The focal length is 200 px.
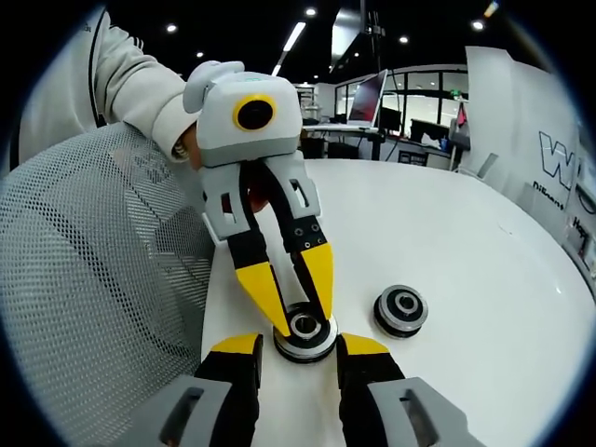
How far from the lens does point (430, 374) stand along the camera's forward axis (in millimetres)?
92

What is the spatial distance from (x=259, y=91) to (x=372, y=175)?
15.31 inches

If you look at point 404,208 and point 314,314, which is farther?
point 404,208

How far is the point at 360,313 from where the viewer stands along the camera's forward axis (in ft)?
0.468

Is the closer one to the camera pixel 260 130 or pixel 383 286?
pixel 260 130

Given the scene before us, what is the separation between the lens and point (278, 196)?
5.35 inches

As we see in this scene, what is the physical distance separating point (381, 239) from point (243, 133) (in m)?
0.185

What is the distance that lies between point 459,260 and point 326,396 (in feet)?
0.704

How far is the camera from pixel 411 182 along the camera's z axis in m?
0.398

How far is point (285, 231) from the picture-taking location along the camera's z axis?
5.13 inches

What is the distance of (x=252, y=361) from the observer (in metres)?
0.075

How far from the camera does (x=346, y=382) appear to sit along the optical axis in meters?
0.061

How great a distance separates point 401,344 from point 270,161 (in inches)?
6.45

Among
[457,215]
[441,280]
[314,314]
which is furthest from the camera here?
[457,215]

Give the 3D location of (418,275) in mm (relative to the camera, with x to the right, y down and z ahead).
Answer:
(119, 38, 171)

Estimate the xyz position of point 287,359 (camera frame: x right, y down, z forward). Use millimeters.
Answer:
(-9, 81, 113)

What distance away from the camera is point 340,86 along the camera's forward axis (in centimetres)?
364.7
